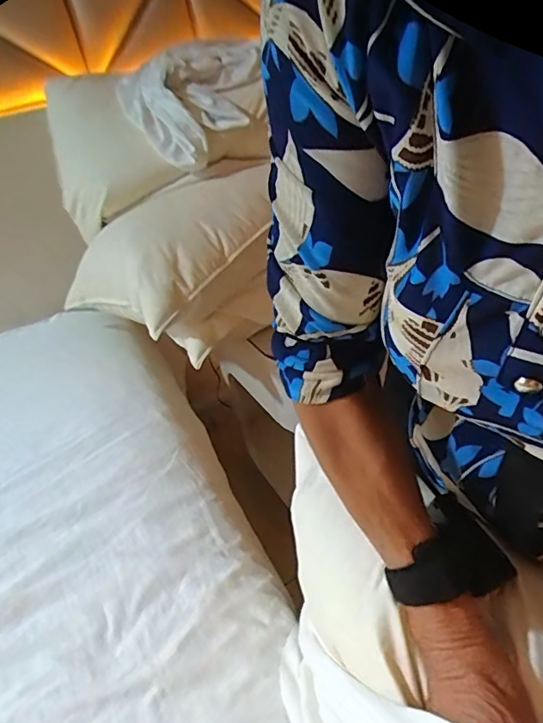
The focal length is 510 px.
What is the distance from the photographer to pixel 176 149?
2.843 ft

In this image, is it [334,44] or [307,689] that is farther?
[307,689]

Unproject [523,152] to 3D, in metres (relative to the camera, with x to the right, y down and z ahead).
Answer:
(0.096, -0.080, 0.194)

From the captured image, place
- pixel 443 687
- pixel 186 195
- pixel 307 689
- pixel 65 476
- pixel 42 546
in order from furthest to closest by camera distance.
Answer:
1. pixel 186 195
2. pixel 65 476
3. pixel 42 546
4. pixel 307 689
5. pixel 443 687

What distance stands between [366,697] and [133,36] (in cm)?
124.2

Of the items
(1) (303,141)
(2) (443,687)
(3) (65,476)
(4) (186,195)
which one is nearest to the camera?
(1) (303,141)

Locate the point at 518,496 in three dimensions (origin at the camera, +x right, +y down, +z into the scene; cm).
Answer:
(16.1, 8.8, 33.2)

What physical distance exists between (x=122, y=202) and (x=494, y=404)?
2.741 feet

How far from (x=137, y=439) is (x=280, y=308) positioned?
1.731ft

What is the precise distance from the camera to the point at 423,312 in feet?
0.82

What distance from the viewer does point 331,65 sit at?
21.8 cm

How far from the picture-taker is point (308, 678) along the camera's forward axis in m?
0.47

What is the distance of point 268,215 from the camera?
0.88m

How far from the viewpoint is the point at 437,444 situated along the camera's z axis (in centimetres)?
38.0

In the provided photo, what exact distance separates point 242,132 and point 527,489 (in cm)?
76.4

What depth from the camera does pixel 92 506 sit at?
69.6 cm

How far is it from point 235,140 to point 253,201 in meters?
0.12

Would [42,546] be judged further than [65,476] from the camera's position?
No

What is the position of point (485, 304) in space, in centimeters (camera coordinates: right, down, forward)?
(9.7, -2.6, 23.0)

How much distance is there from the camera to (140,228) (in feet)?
2.86

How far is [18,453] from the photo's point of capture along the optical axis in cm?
80.1

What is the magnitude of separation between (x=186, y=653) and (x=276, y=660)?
0.09m
